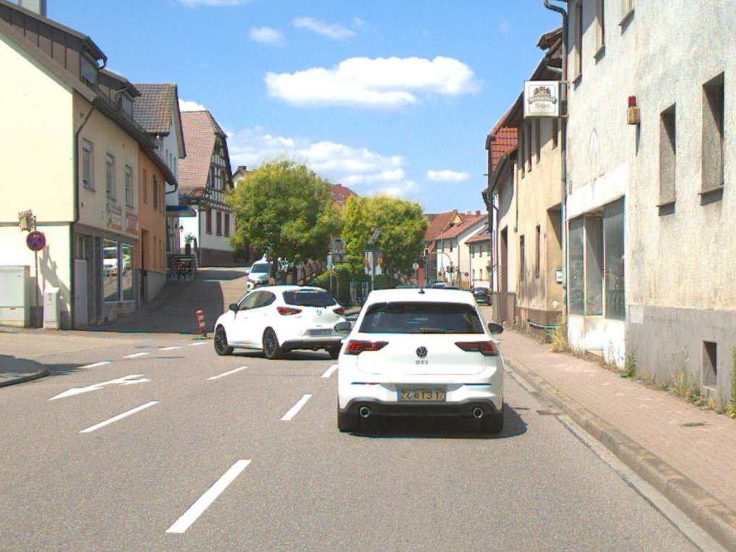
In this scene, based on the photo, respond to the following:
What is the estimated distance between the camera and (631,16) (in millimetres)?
17377

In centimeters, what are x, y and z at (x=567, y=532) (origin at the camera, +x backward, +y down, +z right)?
(-713, 150, 123)

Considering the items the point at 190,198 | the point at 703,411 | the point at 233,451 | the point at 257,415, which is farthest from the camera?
the point at 190,198

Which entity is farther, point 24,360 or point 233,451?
point 24,360

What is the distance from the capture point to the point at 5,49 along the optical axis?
36611 millimetres

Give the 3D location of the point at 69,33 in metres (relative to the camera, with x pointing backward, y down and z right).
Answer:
(-37.54, -7.26, -9.35)

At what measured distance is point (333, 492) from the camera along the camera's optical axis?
8518 mm

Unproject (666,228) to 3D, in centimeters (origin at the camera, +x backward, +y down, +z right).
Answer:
(-1505, -60, 389)

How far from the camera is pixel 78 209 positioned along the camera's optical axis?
36781 millimetres

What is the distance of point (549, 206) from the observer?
27.1m

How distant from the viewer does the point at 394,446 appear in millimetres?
11097

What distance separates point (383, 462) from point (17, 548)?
12.7 feet

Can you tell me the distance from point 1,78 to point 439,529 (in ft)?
106

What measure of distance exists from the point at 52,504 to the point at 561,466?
4136 mm

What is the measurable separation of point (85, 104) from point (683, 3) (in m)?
27.6

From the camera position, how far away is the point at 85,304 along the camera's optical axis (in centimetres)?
3972

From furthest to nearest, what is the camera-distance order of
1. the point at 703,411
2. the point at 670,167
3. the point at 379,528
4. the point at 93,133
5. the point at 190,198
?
the point at 190,198, the point at 93,133, the point at 670,167, the point at 703,411, the point at 379,528

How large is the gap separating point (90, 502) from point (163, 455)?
2224 mm

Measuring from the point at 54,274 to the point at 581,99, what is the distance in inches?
784

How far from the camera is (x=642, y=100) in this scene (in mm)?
16586

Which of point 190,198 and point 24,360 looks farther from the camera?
point 190,198

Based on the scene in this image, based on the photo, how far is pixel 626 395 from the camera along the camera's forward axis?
1427cm
